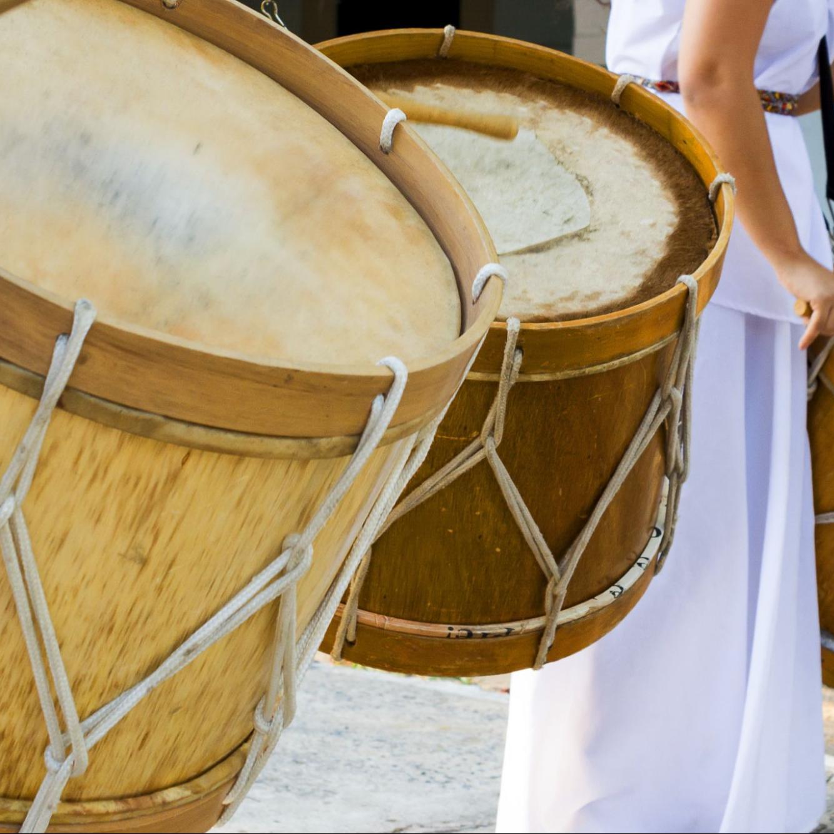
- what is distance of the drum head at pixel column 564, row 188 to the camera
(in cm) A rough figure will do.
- 211 cm or so.
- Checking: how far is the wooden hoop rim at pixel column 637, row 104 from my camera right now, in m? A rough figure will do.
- Roughly 2.18 m.
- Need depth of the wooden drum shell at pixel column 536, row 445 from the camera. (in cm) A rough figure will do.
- Looks like 196 cm.
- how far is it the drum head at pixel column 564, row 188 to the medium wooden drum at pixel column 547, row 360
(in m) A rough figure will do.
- Straight line: 0.28 m.
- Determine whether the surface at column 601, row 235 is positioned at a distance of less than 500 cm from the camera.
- Yes
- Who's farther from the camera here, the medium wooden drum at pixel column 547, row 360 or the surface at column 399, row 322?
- That's the medium wooden drum at pixel column 547, row 360.
